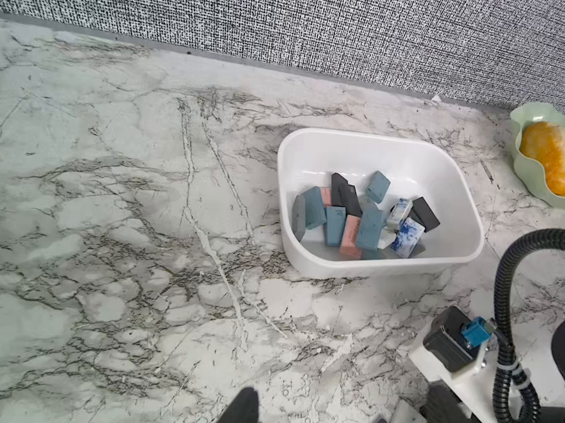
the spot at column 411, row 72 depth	0.561 metres
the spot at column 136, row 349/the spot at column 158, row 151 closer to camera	the spot at column 136, row 349
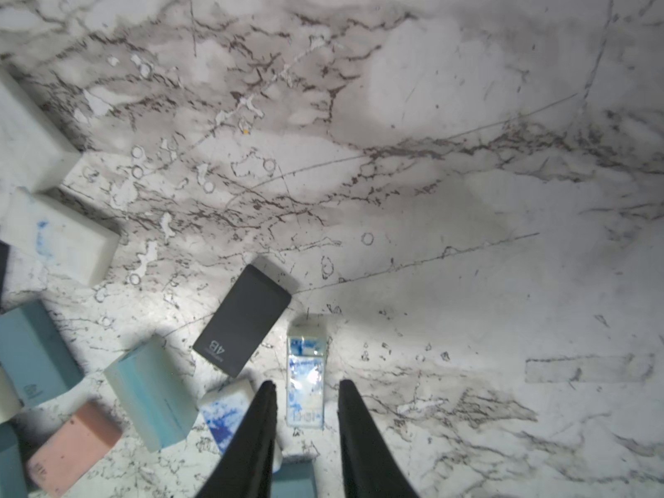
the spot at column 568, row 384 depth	0.147 metres
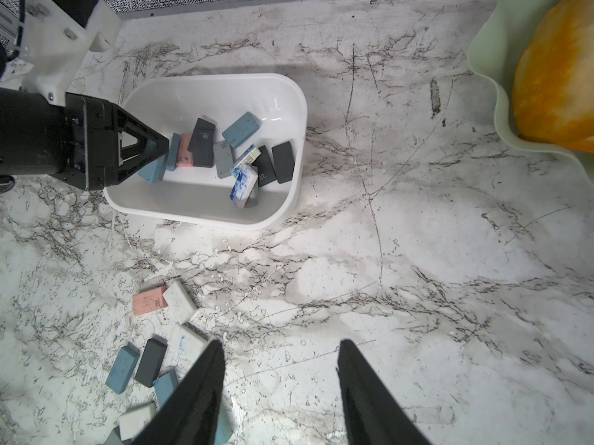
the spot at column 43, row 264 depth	0.368 metres
